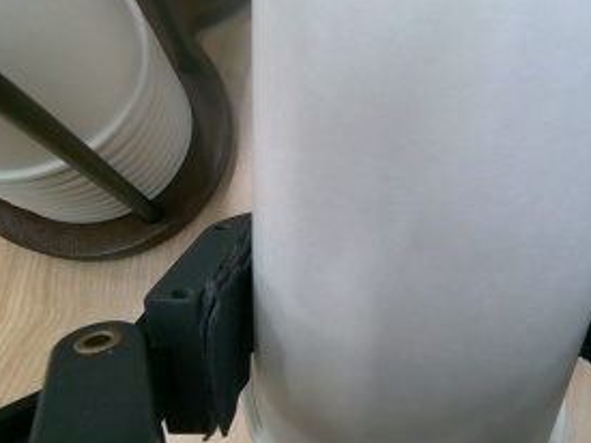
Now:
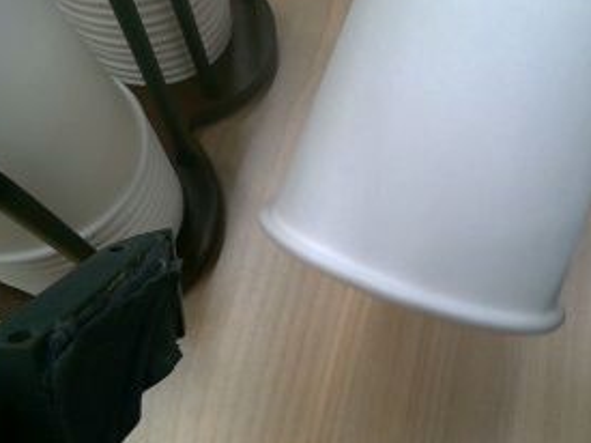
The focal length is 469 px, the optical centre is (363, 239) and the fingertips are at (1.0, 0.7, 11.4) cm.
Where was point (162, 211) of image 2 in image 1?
[170, 123]
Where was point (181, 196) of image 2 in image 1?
[188, 107]
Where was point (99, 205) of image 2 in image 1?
[105, 115]
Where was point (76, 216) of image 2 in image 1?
[81, 126]
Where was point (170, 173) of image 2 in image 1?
[175, 81]
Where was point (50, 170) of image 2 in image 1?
[48, 73]
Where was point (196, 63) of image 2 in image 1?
out of view
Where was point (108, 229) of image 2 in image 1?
[116, 140]
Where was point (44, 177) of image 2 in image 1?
[41, 81]
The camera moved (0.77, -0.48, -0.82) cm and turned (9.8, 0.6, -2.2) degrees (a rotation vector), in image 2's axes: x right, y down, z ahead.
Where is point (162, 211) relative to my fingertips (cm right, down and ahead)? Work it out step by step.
In image 1: (170, 123)
Lens distortion: small, but the parallax is too slight for a reliable depth
Depth by eye ≈ 17.6 cm
Right of the camera = (x − centre x) × depth ÷ focal length = (162 − 363) × 17.6 ÷ 469 = -7.5 cm
Down from the camera = (y − centre y) × depth ÷ focal length = (211 − 239) × 17.6 ÷ 469 = -1.1 cm
Offset = (right, down, depth) − fingertips = (-7.5, -1.1, 17.6) − (1.0, 0.7, 11.4) = (-8.5, -1.8, 6.2) cm
Between the fingers? no
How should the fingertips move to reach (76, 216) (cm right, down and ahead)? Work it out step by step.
In image 1: (81, 126)
Lens distortion: small
Corrected for the turn = (81, 126) rotated by (-9.8, -0.6, 2.2) degrees = (85, 197)
Shift in y = 197 − 216 = -19 px
Pixels from centre = 197 − 239 = -42 px
Depth = (focal length × move down − pixels from centre × move ahead) ÷ shift = (469 × (-0.48) − (-42) × (-0.82)) ÷ (-19) = (-225.12 − 34.44) ÷ (-19) = -259.56 ÷ (-19) = 13.7 cm
Right of the camera = (x − centre x) × depth ÷ focal length = (76 − 363) × 13.7 ÷ 469 = -8.4 cm
Down from the camera = (y − centre y) × depth ÷ focal length = (216 − 239) × 13.7 ÷ 469 = -0.7 cm
Offset = (right, down, depth) − fingertips = (-8.4, -0.7, 13.7) − (1.0, 0.7, 11.4) = (-9.4, -1.4, 2.3) cm
Between the fingers? no
